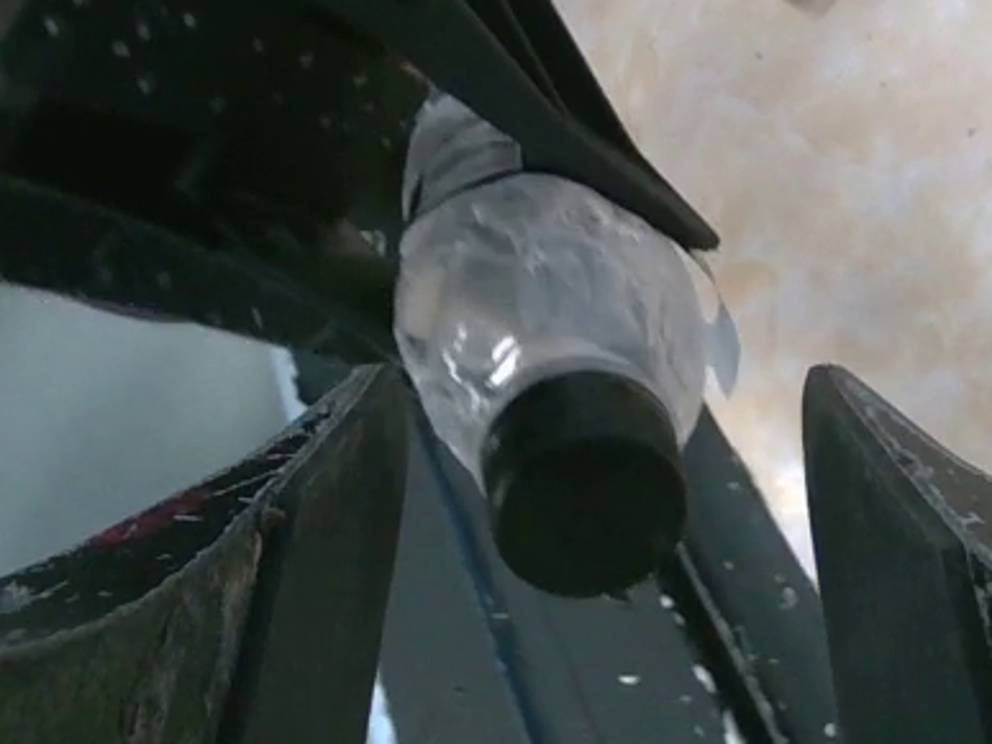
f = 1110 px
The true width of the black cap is 2.7 cm.
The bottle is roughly 5.6 cm across.
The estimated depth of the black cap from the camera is 15.4 cm.
